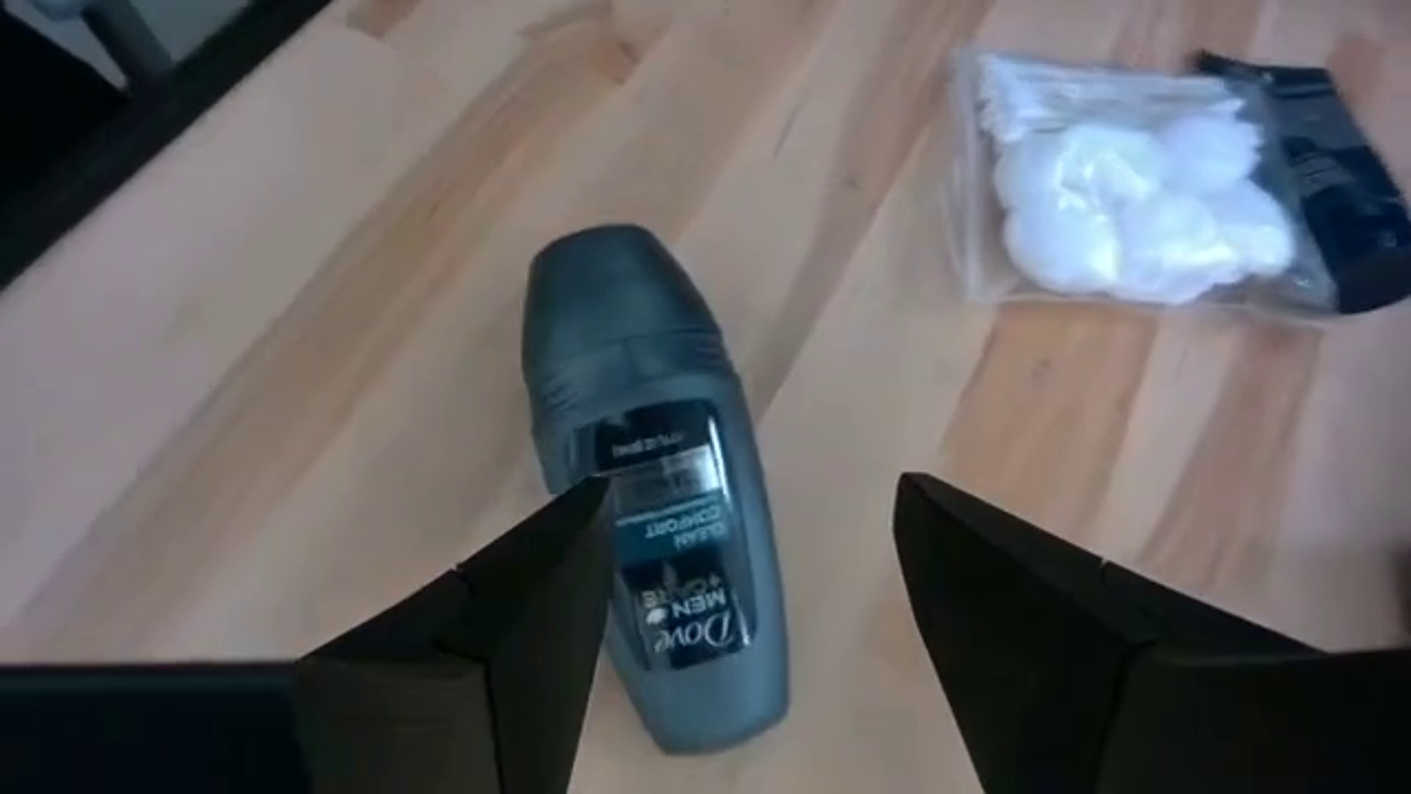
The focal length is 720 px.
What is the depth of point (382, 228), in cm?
20.0
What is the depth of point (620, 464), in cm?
13.9
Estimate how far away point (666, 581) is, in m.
0.139
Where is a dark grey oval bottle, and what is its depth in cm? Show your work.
Pixel: (644, 479)
Edge pixels: (597, 229), (713, 750)
Apparent span = sqrt((713 - 597)^2 + (750 - 229)^2) = 534 px
Real span: about 11.0 cm
Distance = focal length * real span / apparent span = 720 * 11.0 / 534 = 14.8 cm
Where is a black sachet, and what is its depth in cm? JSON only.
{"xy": [1323, 133], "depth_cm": 21.8}
